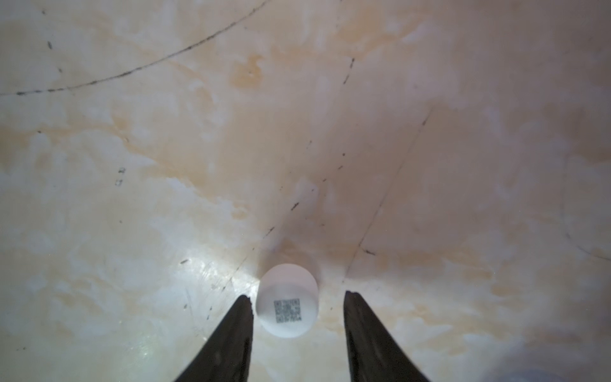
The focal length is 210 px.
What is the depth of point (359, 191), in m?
0.097
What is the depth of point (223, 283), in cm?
10.6
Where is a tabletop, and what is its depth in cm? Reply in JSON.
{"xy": [132, 132], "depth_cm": 9.3}
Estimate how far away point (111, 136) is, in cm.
9.3
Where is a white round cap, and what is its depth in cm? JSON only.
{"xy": [286, 304], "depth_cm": 9.7}
